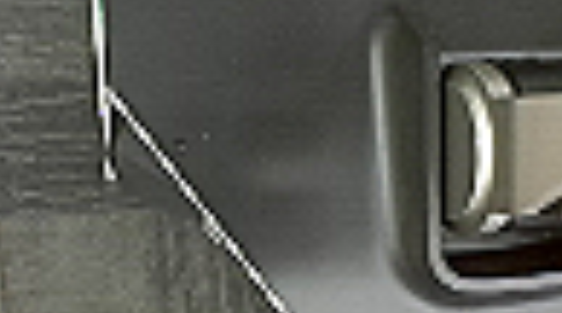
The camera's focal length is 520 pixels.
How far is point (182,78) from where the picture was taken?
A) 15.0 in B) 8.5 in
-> A) 15.0 in
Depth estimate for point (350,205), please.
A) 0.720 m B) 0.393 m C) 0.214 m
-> B) 0.393 m
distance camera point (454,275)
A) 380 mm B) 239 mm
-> A) 380 mm
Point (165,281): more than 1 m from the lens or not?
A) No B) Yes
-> A) No
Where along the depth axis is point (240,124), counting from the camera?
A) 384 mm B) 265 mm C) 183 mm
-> A) 384 mm
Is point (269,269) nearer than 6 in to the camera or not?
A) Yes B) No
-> B) No
